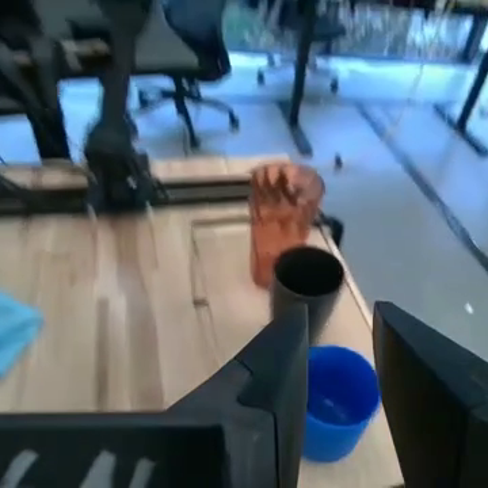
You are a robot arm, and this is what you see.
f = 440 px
[request] By how much, and which way, is the black cup off to the side of the gripper, in centimetres?
[reply] Left by 0.6 cm
[request] Could you estimate how far the black cup is from the camera, in centimetres?
[reply] 48.9 cm
